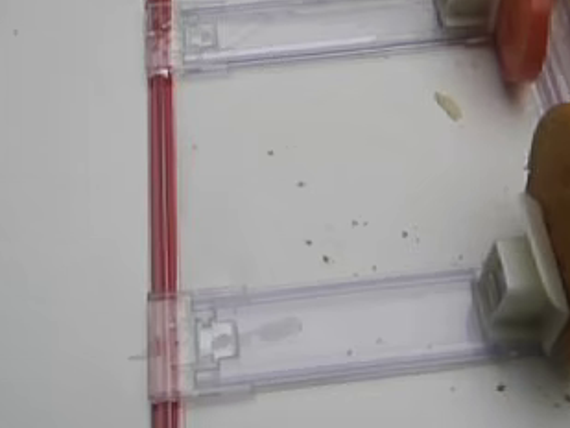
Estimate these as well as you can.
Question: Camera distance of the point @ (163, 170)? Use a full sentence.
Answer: From the lens, the point @ (163, 170) is about 0.374 m away.

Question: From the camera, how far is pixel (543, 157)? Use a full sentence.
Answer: Along the camera's viewing axis, pixel (543, 157) is 0.306 m out.

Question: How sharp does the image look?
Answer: Slightly soft and low-resolution

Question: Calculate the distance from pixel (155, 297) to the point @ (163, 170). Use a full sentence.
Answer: A string stretched from pixel (155, 297) to the point @ (163, 170) would measure 0.054 m.

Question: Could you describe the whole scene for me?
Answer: A white surface is seen from close up, with dark specks and a pale flake scattered on it. A red strip runs up and down the left part of the view, and two clear plastic pieces extend from it toward the right. Along the right side there are off-white plastic blocks, a rounded orange piece and part of a brown object.

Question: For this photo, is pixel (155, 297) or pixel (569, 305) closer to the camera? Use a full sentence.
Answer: Of the two, pixel (155, 297) and pixel (569, 305), the one nearest the camera is pixel (569, 305).

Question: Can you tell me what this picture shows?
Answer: It shows clear plastic strips joined to a red rod-like strip on a white surface, with pale plastic blocks, an orange piece and a brown object near the right edge, and small dark crumbs scattered around.

